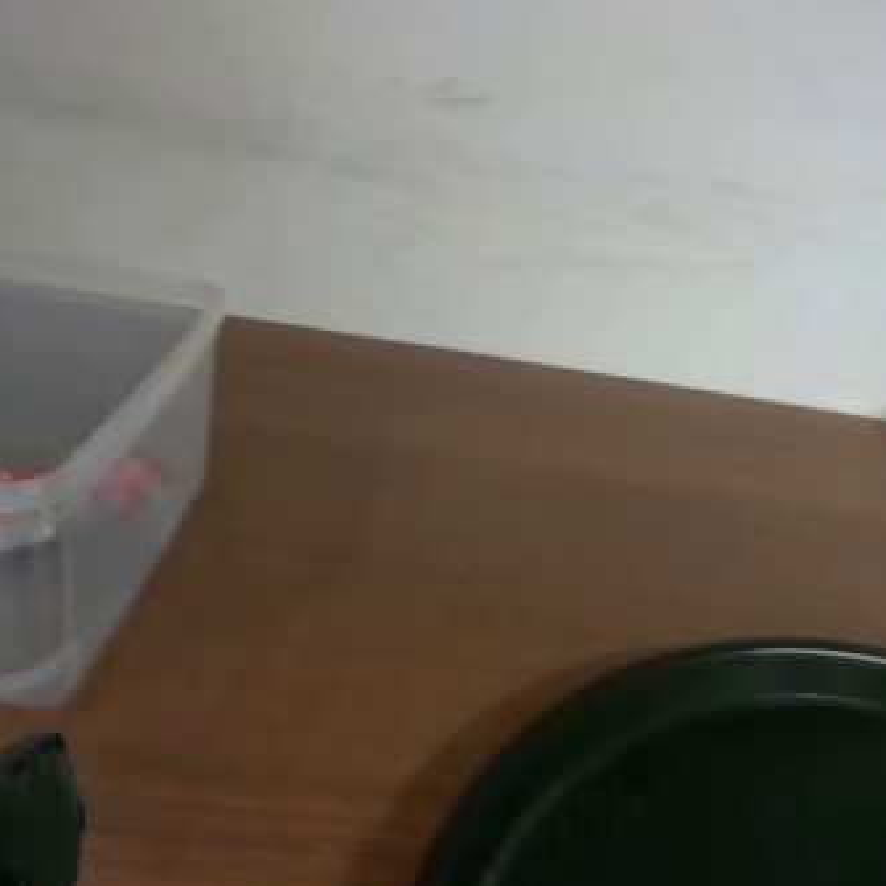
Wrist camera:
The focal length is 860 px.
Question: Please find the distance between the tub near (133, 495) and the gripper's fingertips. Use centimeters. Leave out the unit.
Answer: 25.5

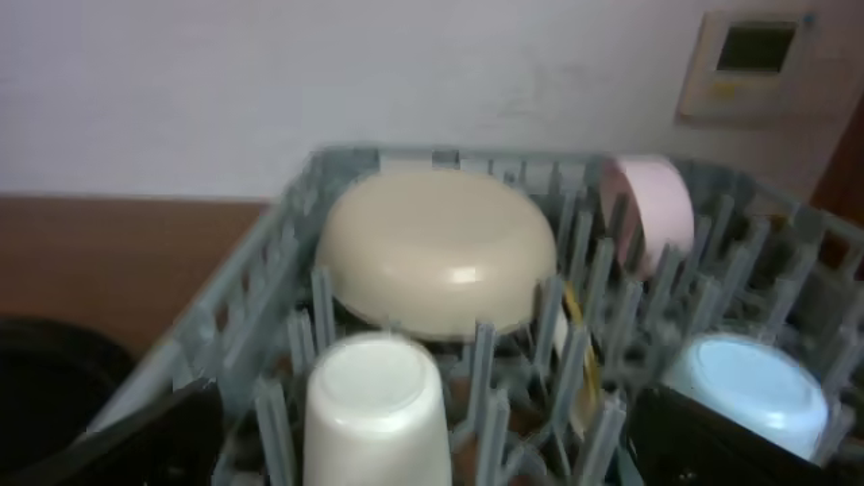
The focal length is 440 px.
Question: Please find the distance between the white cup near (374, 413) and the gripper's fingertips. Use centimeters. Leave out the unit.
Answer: 8.6

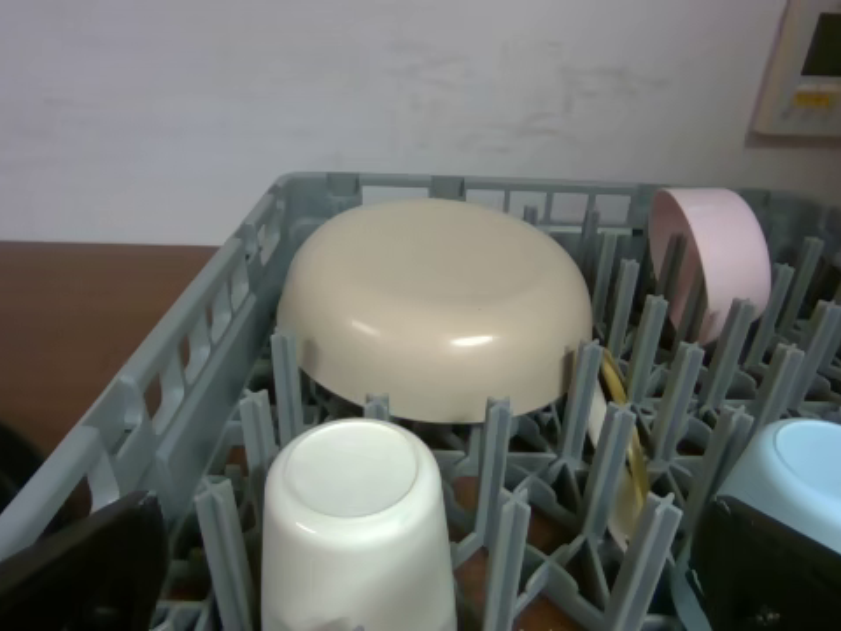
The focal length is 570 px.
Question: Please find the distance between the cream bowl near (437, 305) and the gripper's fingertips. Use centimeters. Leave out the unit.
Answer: 20.5

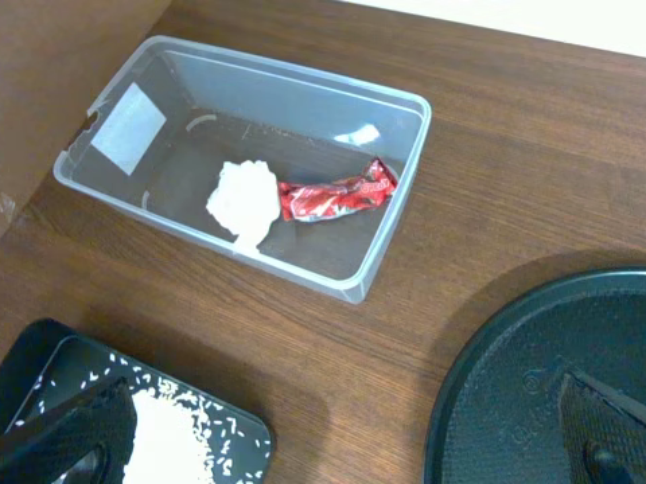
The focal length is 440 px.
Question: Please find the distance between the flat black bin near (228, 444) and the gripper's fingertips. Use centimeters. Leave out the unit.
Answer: 33.4

